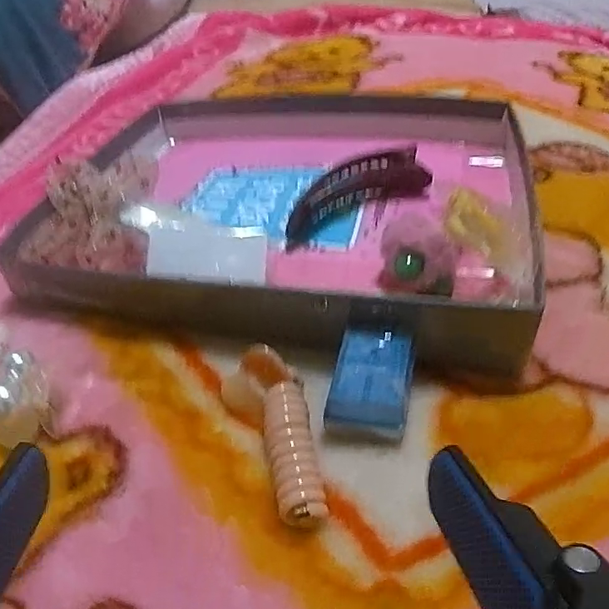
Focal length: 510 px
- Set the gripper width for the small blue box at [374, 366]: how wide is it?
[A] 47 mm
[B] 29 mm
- B
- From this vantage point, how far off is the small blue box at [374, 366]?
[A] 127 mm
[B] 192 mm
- B
